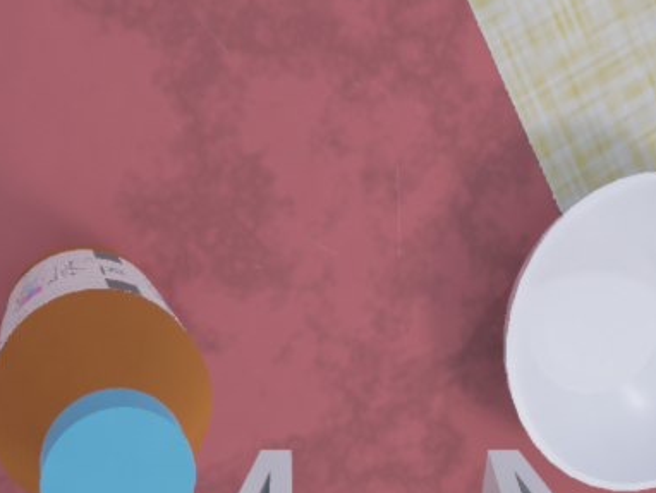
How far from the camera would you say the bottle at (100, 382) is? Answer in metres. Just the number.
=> 0.185
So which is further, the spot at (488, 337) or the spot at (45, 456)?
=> spot at (488, 337)
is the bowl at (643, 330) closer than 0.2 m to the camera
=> No.
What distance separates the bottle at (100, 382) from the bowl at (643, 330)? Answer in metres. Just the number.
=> 0.280
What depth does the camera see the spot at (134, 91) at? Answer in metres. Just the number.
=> 0.314
